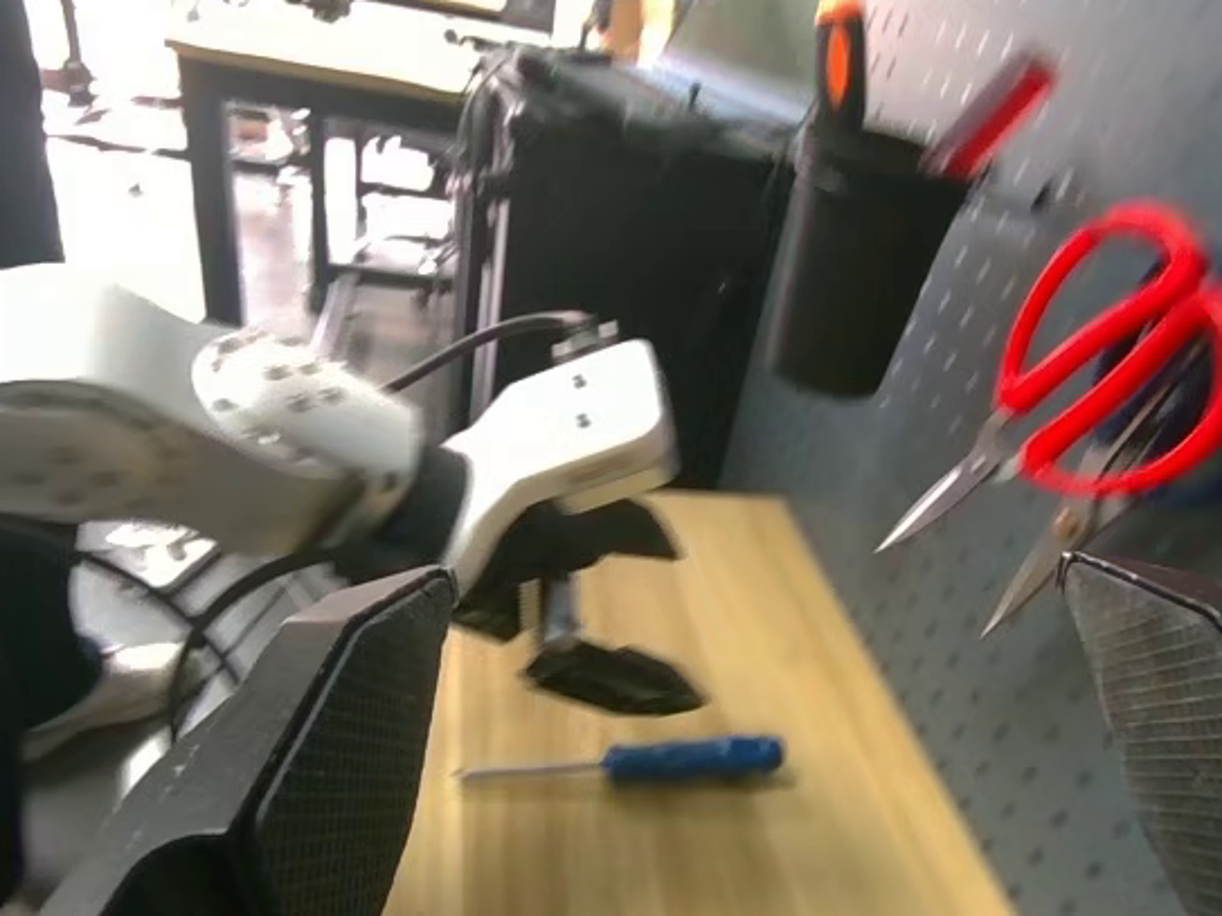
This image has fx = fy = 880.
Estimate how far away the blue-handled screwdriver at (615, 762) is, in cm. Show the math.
Actual size: about 14.7 cm
Edge pixels: (464, 771), (783, 753)
Apparent size = sqrt((783 - 464)^2 + (771 - 753)^2) = 320 px
Distance = focal length * actual size / apparent size = 880 * 14.7 / 320 = 40.4 cm
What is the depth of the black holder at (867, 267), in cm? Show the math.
Actual size: about 6.6 cm
Edge pixels: (781, 242), (921, 284)
Apparent size = sqrt((921 - 781)^2 + (284 - 242)^2) = 146 px
Distance = focal length * actual size / apparent size = 880 * 6.6 / 146 = 39.8 cm
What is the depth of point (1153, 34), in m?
0.31
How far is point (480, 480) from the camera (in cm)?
28.0
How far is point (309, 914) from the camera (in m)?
0.07
